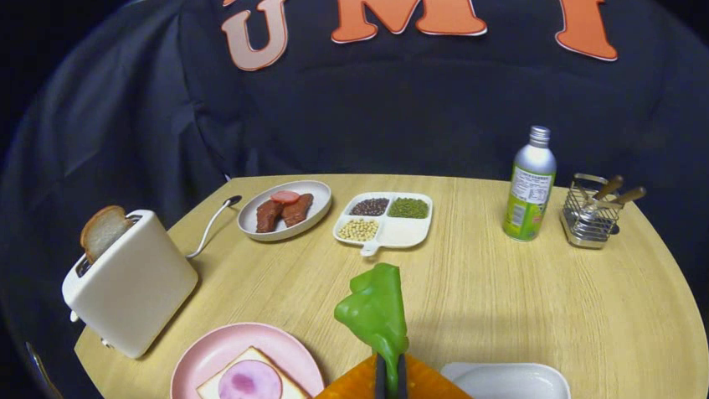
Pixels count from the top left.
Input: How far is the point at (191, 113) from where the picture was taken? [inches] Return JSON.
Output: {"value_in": 38.3}
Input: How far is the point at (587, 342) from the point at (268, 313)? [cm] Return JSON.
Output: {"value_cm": 41.0}
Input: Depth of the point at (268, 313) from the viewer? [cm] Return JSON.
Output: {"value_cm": 33.0}
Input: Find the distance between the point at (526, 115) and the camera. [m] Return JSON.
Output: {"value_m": 0.515}
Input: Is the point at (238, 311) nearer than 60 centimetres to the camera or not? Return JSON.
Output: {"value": true}
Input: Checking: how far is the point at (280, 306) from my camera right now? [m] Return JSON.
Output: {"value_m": 0.340}
